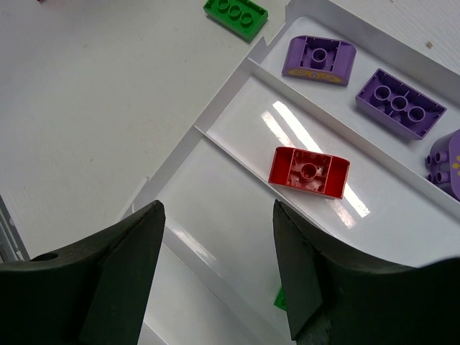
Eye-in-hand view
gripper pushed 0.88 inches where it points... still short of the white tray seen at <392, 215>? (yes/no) yes
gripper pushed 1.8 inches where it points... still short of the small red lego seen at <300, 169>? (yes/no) yes
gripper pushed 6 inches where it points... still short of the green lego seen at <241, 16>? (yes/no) yes
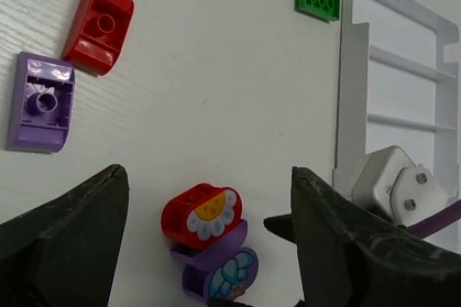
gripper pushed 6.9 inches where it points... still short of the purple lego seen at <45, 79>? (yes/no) no
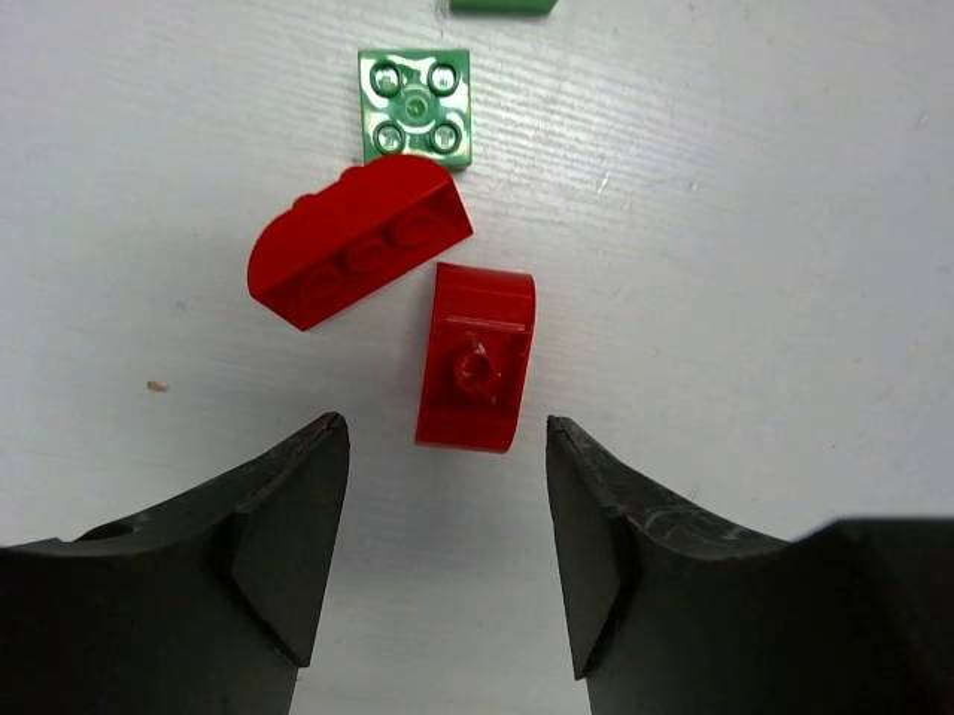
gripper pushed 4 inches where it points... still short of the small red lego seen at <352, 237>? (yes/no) no
